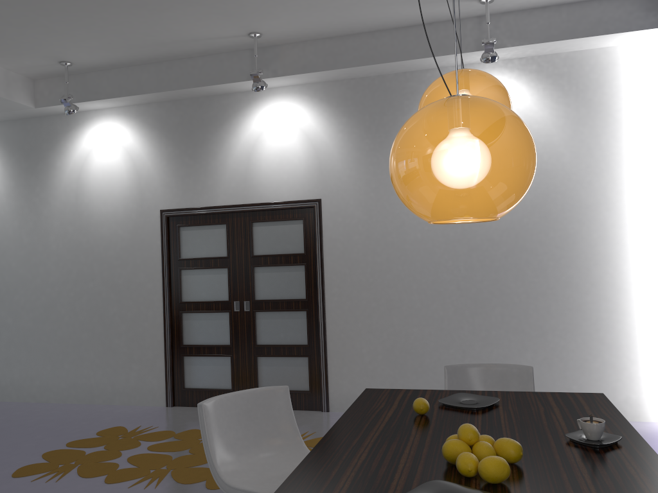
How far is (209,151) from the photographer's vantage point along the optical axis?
19.2 ft

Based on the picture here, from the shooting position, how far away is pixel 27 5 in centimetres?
437

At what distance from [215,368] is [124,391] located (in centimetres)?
109

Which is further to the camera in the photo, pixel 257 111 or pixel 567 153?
pixel 257 111

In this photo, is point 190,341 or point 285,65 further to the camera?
point 190,341

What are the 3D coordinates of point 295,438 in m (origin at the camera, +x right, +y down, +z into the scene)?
(-0.17, 0.98, 2.89)

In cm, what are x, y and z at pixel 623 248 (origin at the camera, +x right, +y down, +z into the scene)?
(250, 1, 484)

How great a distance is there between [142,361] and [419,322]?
296 cm

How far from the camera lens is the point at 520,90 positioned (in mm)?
5080

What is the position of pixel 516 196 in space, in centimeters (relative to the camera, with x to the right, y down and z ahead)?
(44, -12, 132)

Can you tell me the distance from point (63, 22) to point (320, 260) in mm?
3008

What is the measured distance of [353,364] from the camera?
5430mm

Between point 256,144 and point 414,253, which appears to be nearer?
point 414,253

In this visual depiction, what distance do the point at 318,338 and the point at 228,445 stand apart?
2.86 meters

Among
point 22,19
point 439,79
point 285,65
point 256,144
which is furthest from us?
point 256,144

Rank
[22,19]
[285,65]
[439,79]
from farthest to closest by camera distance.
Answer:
1. [285,65]
2. [22,19]
3. [439,79]

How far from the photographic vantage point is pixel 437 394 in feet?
8.99

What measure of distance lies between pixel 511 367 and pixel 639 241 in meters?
2.29

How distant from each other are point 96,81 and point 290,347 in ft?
11.1

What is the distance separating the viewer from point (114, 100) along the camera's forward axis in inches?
232

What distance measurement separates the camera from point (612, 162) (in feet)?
16.0

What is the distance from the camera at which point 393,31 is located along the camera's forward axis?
5.08 m

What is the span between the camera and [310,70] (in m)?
5.28
